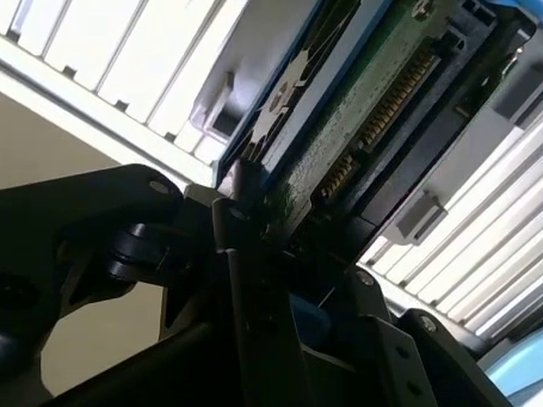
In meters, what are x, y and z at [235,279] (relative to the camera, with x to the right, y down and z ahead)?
(-0.007, 0.015, 0.092)

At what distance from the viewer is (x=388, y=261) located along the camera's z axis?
0.41 m

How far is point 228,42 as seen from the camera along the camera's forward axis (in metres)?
0.32

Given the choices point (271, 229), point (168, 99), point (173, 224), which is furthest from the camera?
point (168, 99)

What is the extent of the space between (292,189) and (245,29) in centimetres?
20.8

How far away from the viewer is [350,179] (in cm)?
12.0

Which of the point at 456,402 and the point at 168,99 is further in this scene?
the point at 168,99

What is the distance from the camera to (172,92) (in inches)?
13.39

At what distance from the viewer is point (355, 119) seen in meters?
0.12

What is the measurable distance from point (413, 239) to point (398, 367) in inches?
11.41

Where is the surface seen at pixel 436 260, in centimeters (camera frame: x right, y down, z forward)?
(14.2, 5.0, 41.0)

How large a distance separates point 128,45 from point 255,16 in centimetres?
9.0

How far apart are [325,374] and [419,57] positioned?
73 mm

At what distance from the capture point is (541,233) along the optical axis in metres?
0.40

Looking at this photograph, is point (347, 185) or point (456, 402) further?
point (347, 185)

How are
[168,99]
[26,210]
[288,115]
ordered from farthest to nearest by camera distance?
[168,99] → [288,115] → [26,210]

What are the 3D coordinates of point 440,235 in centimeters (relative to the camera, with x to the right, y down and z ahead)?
(14.1, 2.7, 39.7)

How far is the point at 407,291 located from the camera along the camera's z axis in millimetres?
428

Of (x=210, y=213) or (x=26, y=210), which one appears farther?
(x=210, y=213)

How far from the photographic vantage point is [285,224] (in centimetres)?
12.9

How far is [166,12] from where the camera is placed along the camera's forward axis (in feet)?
1.03

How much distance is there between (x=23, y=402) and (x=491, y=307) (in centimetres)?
44.8

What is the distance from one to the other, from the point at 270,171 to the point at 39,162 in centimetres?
28.6
